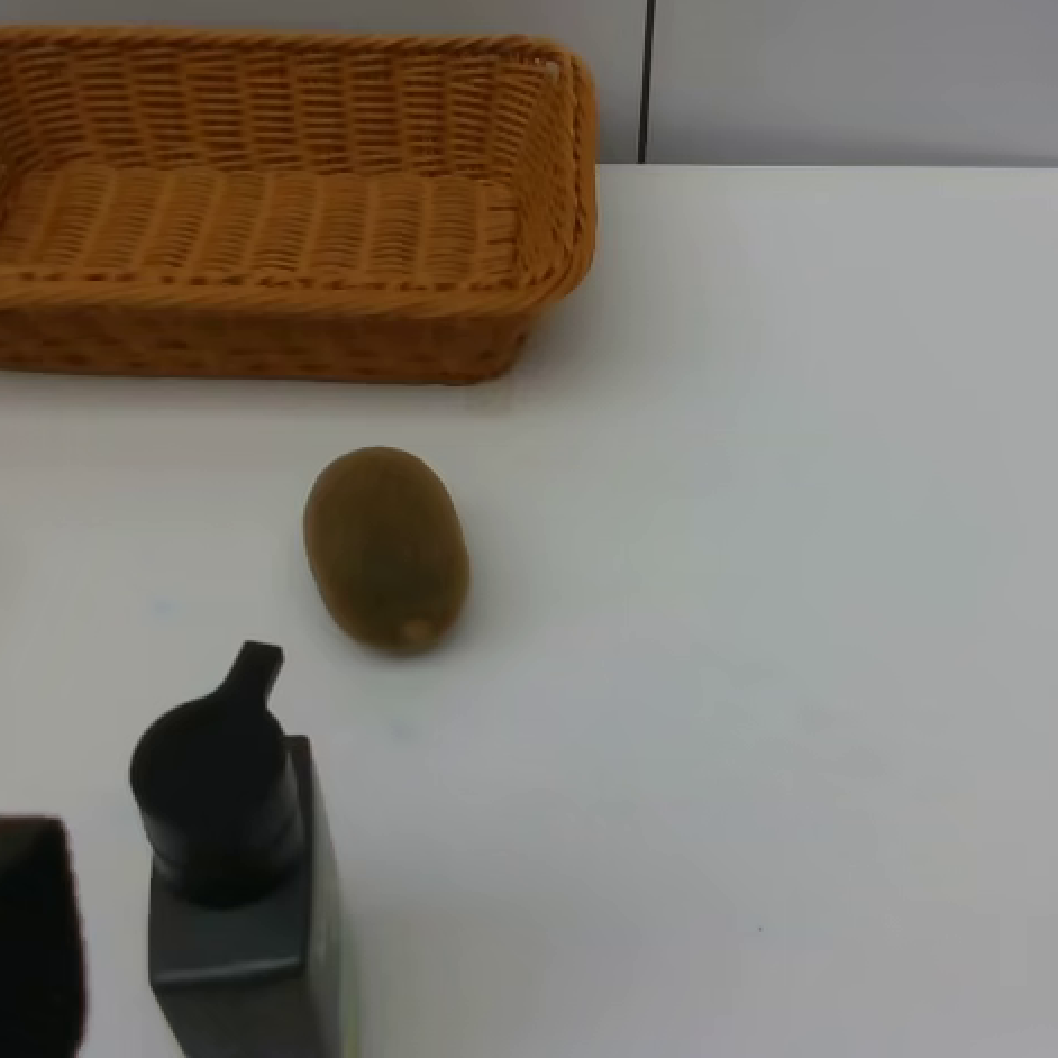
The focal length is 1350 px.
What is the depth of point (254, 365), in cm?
55.2
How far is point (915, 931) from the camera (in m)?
0.393
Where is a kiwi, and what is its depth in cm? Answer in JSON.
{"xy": [389, 558], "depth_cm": 44.3}
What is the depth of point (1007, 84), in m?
0.653
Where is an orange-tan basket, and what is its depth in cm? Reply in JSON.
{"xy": [169, 203], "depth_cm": 65.2}
